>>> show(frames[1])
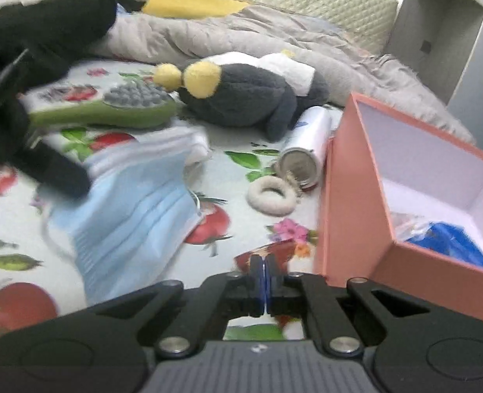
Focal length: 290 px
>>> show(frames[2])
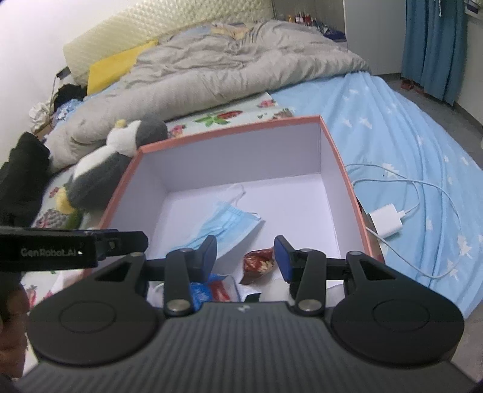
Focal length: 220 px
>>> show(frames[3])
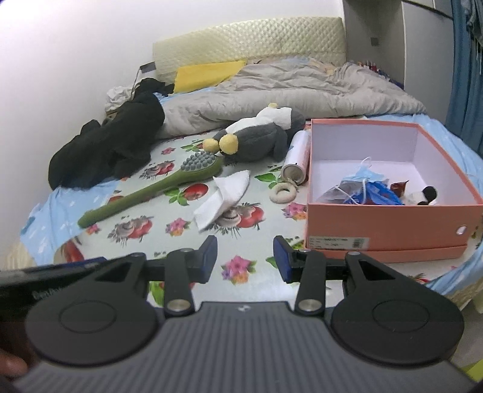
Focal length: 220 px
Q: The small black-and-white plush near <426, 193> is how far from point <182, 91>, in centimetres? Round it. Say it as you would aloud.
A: One hundred eighty-four centimetres
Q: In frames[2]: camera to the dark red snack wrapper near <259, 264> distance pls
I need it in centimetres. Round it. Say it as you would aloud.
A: Twenty-seven centimetres
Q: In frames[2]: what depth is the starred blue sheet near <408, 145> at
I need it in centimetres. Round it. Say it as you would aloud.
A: Thirty-eight centimetres
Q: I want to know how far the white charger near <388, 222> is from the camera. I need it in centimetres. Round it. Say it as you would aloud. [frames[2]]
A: Twenty-seven centimetres
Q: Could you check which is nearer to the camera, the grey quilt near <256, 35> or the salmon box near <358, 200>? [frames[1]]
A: The salmon box
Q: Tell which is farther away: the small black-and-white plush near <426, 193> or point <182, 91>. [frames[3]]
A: Point <182, 91>
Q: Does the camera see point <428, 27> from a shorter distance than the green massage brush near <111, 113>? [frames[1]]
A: No
